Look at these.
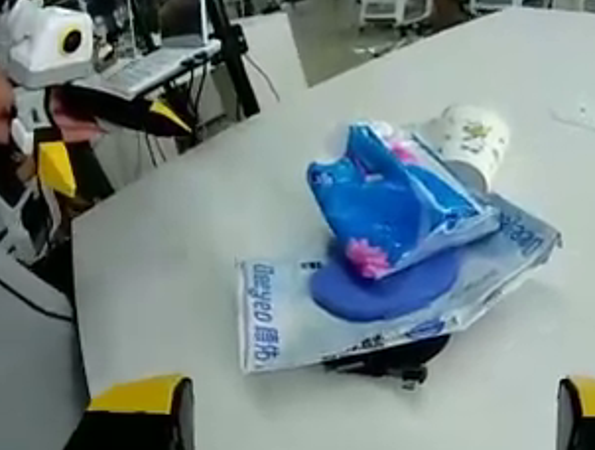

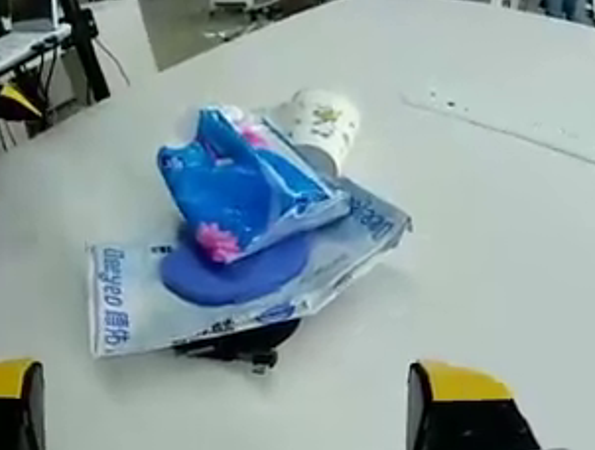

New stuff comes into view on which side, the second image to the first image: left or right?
left
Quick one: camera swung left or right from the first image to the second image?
right
